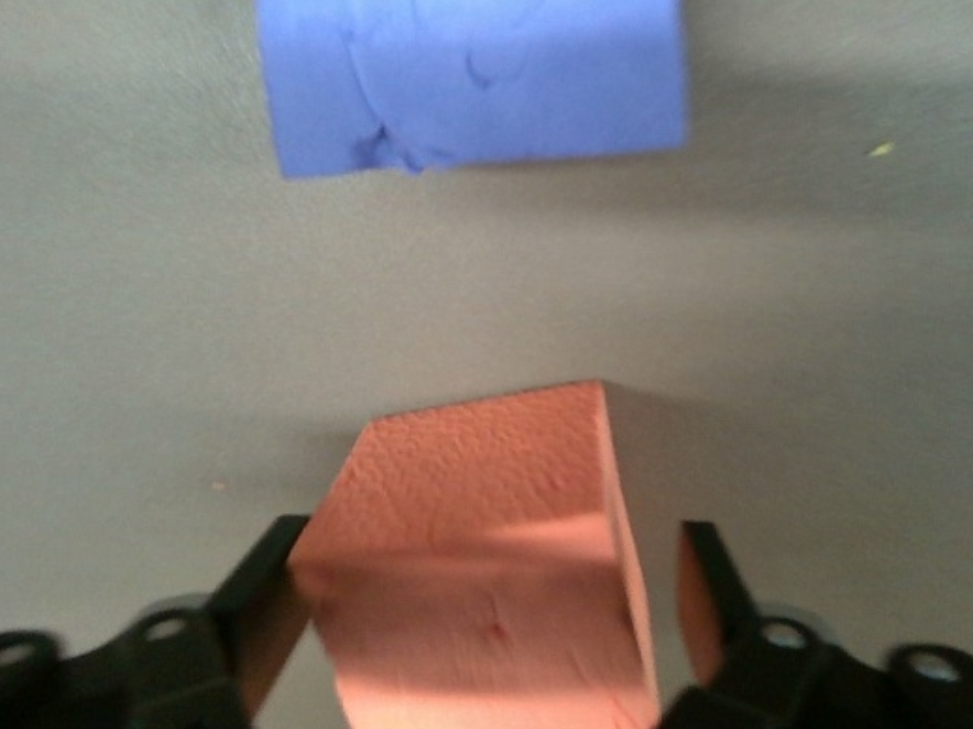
[request] Are my finger tips less than 5.7 centimetres off from the orange block? Answer yes or no.
[reply] yes
